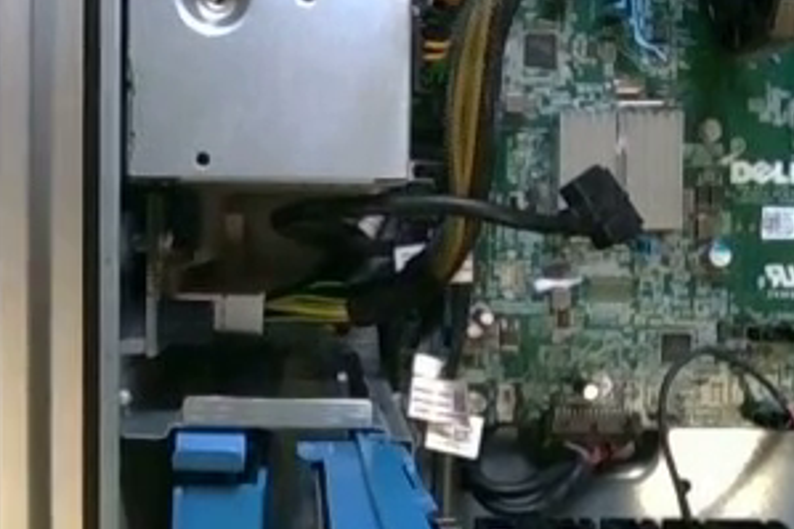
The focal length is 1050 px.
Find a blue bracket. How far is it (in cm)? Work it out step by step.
Position in the image: (221, 487)
Endpoints: (174, 513), (265, 515)
Span in pixels = √((265 - 174)² + (515 - 513)²) = 91 px
Actual span ≈ 2.1 cm
Depth = focal length × actual span / span in pixels = 1050 × 2.1 / 91 = 24.2 cm
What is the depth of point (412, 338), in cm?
33.3
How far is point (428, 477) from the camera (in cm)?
38.3
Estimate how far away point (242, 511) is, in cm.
24.8
